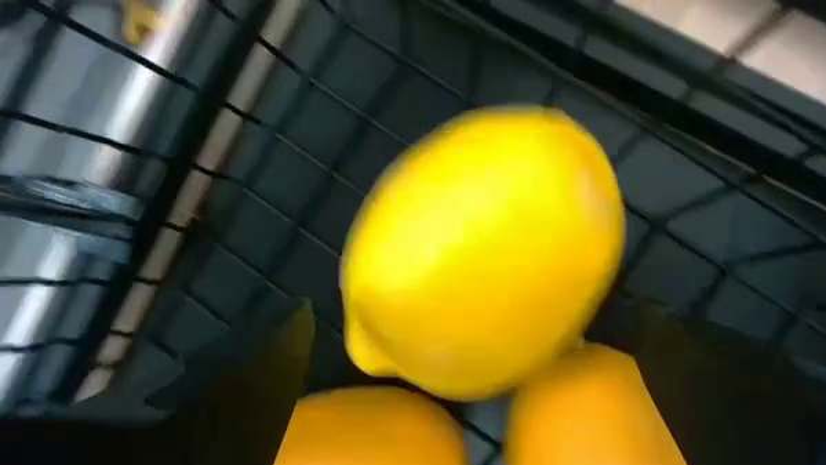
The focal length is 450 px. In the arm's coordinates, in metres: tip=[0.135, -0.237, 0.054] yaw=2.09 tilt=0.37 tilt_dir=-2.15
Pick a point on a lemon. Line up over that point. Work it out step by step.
Lemon: pixel (483, 253)
Where the gripper would land: (485, 321)
Gap right in the picture ≈ 0.000 m
Gap up in the picture ≈ 0.017 m
Picture right, in the arm's axes = (cos(yaw), sin(yaw)) = (cos(2.09), sin(2.09)) = (-0.496, 0.868)
Picture up, in the arm's axes = (-sin(yaw), cos(yaw)) = (-0.868, -0.496)
Move = gap right × picture right + gap up × picture up = 0.000 × (-0.496, 0.868) + 0.017 × (-0.868, -0.496) = (-0.015, -0.008) m
Target = tip + move = (0.135, -0.237) + (-0.015, -0.008) = (0.120, -0.245) m
Distance to move = √((-0.015)² + (-0.008)²) = 0.017 m
Already lined up (within 0.02 m)? 0.017 < 0.02, so yes
